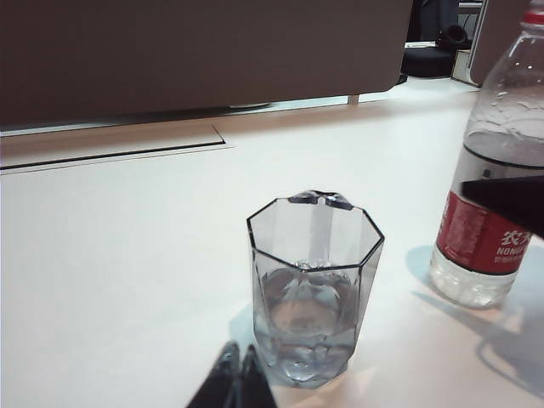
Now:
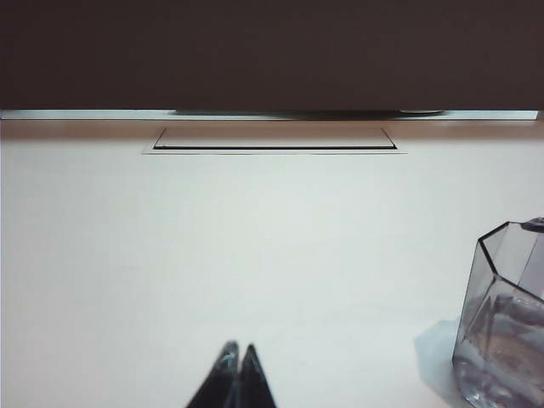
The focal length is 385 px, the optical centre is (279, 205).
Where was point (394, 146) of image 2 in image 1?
[223, 141]
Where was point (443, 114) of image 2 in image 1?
[269, 106]
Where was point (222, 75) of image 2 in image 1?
[22, 84]
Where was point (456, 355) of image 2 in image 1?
[255, 330]
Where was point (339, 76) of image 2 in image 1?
[158, 77]
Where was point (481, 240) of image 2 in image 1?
[249, 220]
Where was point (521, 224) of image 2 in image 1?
[288, 199]
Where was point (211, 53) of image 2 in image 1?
[3, 61]
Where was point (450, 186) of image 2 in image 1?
[272, 172]
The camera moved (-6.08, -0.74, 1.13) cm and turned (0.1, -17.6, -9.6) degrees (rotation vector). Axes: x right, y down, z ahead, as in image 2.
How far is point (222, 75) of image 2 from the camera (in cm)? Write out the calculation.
Same point in image 1: (22, 84)
Lens distortion: small
Without the rotation = (22, 84) rotated by (-0.1, 17.6, 9.6) degrees = (187, 73)
Shift in x = 187 - 222 = -35 px
Pixels from centre = 187 - 279 = -92 px
Depth = (focal length * move right - pixels from centre * move ahead) / shift = (385 * (-6.08) - (-92) * 1.13) / (-35) = (-2340.8 - (-103.96)) / (-35) = -2236.84 / (-35) = 63.9 cm
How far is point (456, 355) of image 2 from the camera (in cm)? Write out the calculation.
Same point in image 1: (255, 330)
Lens distortion: small
Without the rotation = (255, 330) rotated by (-0.1, 17.6, 9.6) degrees = (353, 337)
Shift in x = 353 - 456 = -103 px
Pixels from centre = 353 - 279 = 74 px
Depth = (focal length * move right - pixels from centre * move ahead) / shift = (385 * (-6.08) - 74 * 1.13) / (-103) = (-2340.8 - 83.62) / (-103) = -2424.42 / (-103) = 23.5 cm
